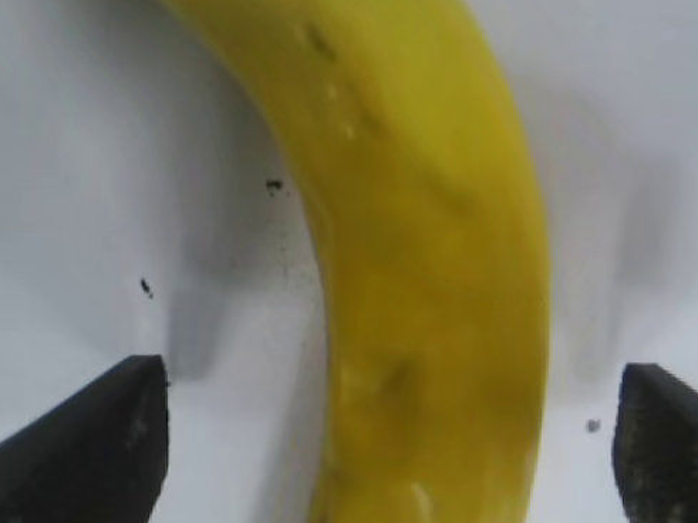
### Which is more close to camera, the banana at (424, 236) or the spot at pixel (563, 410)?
The banana at (424, 236)

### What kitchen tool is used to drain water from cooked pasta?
A colander.

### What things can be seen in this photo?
A curved yellow banana, which may be real or a toy, lies on a whitish surface with dark specks, with two dark gripper tips at the lower edges.

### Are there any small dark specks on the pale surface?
Yes, a few small dark specks are scattered on it.

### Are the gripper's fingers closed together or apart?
The gripper's fingers are apart.

